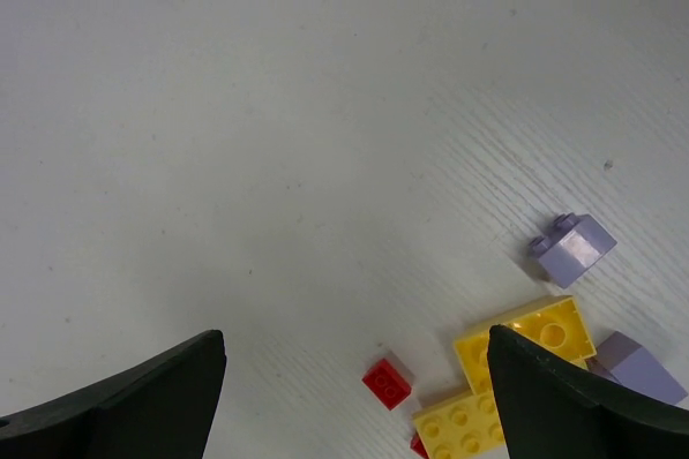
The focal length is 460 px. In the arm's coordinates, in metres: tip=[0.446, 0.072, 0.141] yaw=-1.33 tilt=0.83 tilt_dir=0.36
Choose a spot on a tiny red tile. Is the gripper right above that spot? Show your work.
Tiny red tile: pixel (390, 389)
Spot straight below the gripper: (388, 304)
Error right in the image: about 0.002 m
Error up in the image: about -0.047 m
Image right, in the arm's axes = (cos(yaw), sin(yaw)) = (cos(-1.33), sin(-1.33)) = (0.238, -0.971)
Image up, in the arm's axes = (-sin(yaw), cos(yaw)) = (0.971, 0.238)
Move = error right * image right + error up * image up = 0.002 * (0.238, -0.971) + (-0.047) * (0.971, 0.238) = (-0.045, -0.013) m
Target = tip + move = (0.446, 0.072) + (-0.045, -0.013) = (0.401, 0.059) m
Length of the move = sqrt((-0.045)^2 + (-0.013)^2) = 0.047 m
Lined up (within 0.02 m)? 0.047 >= 0.02, so no
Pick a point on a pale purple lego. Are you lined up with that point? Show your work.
Pale purple lego: pixel (575, 241)
Spot straight below the gripper: (388, 304)
Error right in the image: about 0.090 m
Error up in the image: about 0.034 m
Image right, in the arm's axes = (cos(yaw), sin(yaw)) = (cos(-1.33), sin(-1.33)) = (0.238, -0.971)
Image up, in the arm's axes = (-sin(yaw), cos(yaw)) = (0.971, 0.238)
Move = error right * image right + error up * image up = 0.090 * (0.238, -0.971) + 0.034 * (0.971, 0.238) = (0.054, -0.079) m
Target = tip + move = (0.446, 0.072) + (0.054, -0.079) = (0.500, -0.007) m
Length of the move = sqrt(0.054^2 + (-0.079)^2) = 0.096 m
Lined up (within 0.02 m)? 0.096 >= 0.02, so no
